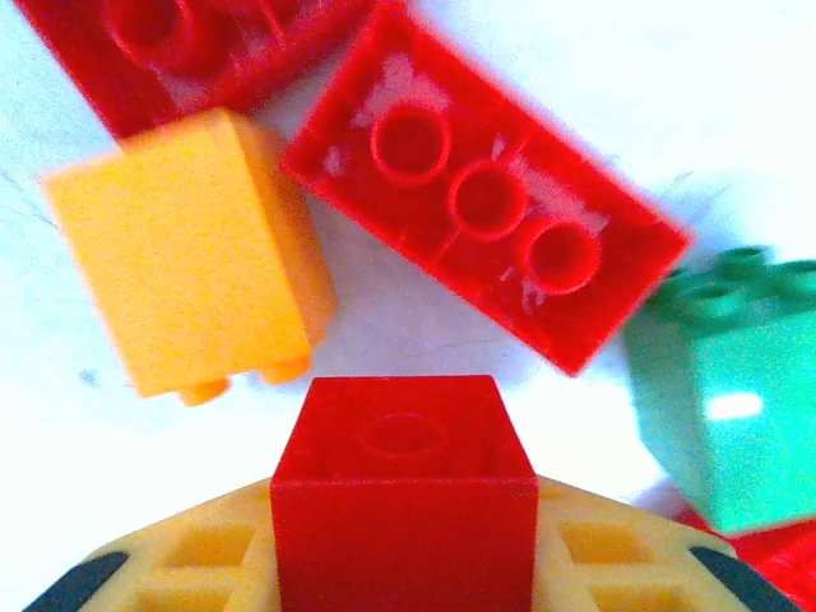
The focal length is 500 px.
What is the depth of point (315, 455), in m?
0.065
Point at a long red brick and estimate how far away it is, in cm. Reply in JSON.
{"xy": [485, 217], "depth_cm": 8.7}
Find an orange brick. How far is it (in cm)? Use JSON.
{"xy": [191, 249], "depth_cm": 7.7}
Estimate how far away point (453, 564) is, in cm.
6.2
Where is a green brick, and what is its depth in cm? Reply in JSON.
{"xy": [726, 395], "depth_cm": 8.2}
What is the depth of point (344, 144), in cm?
9.4
